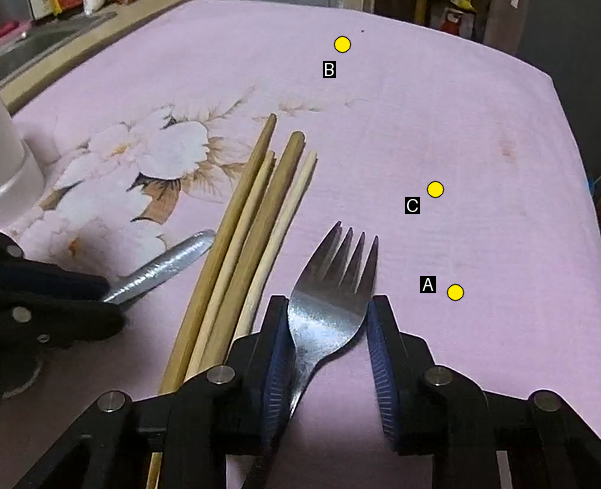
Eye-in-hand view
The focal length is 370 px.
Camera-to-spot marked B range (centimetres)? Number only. 27.9
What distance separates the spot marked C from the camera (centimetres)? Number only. 17.1
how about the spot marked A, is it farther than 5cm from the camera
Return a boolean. true
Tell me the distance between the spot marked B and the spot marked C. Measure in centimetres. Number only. 18.4
